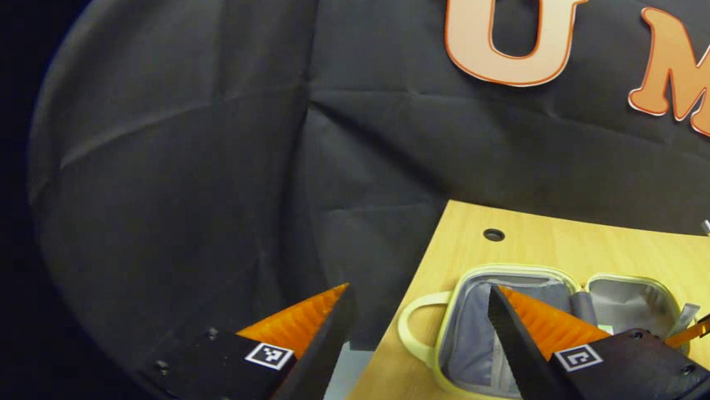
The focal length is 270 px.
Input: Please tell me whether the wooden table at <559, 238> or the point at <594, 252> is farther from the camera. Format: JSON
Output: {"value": "wooden table at <559, 238>"}
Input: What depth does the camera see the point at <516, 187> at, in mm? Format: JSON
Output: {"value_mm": 558}
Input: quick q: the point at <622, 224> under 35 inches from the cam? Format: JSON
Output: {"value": true}
